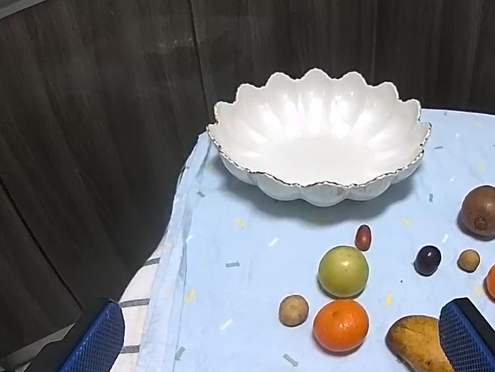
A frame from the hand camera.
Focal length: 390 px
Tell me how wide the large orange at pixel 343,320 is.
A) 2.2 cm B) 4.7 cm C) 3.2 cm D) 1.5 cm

B

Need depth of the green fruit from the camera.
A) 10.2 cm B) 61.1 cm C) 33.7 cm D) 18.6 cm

C

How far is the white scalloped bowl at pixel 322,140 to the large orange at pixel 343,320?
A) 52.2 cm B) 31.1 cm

B

